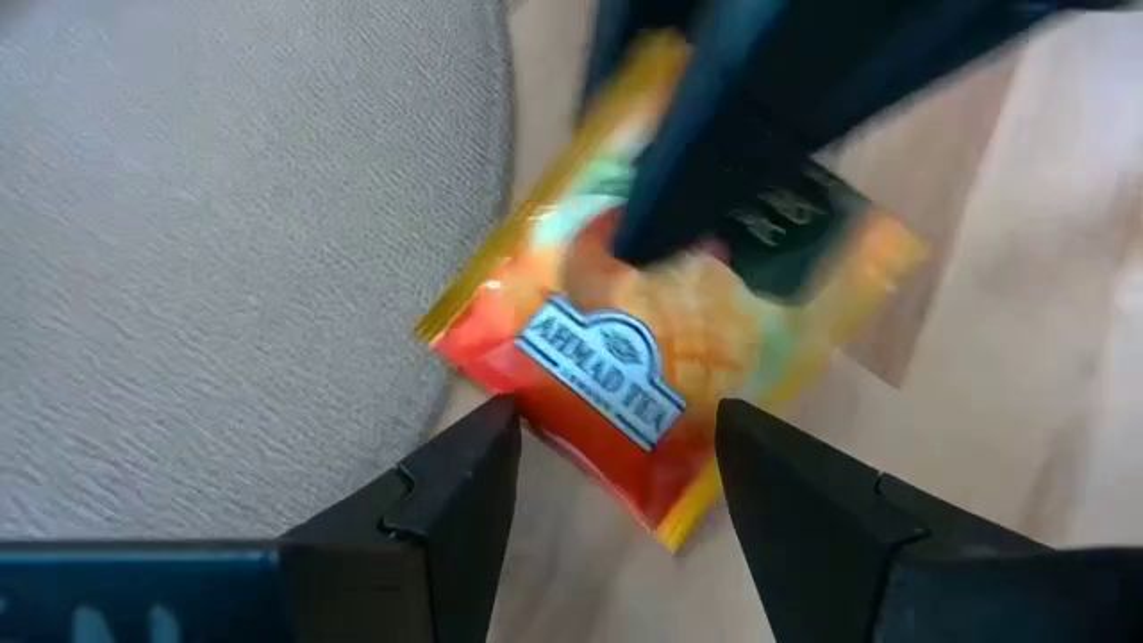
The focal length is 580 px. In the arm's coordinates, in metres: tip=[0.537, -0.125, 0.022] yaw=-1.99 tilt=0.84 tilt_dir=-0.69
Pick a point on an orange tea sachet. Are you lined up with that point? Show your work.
Orange tea sachet: at (668, 349)
Going straight down, the gripper lands at: (629, 426)
Error right in the image ≈ 0.004 m
Error up in the image ≈ 0.011 m
Image right, in the arm's axes = (cos(yaw), sin(yaw)) = (cos(-1.99), sin(-1.99)) = (-0.407, -0.913)
Image up, in the arm's axes = (-sin(yaw), cos(yaw)) = (0.913, -0.407)
Move = error right · image right + error up · image up = 0.004 · (-0.407, -0.913) + 0.011 · (0.913, -0.407) = (0.008, -0.008) m
New position = tip + move = (0.537, -0.125) + (0.008, -0.008) = (0.545, -0.133) m
Distance to move = √(0.008² + (-0.008)²) = 0.011 m
Lined up (within 0.02 m)? 0.011 < 0.02, so yes
